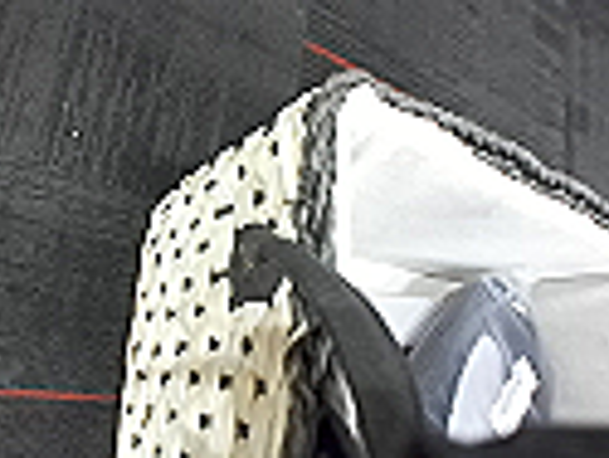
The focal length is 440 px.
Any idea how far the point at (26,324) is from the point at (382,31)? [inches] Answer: 23.0 in
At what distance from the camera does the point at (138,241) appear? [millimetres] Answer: 409 mm
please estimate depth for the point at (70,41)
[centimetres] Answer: 39.3 cm
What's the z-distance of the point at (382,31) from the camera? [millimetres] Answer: 646 mm
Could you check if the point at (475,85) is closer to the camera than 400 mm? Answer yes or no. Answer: No
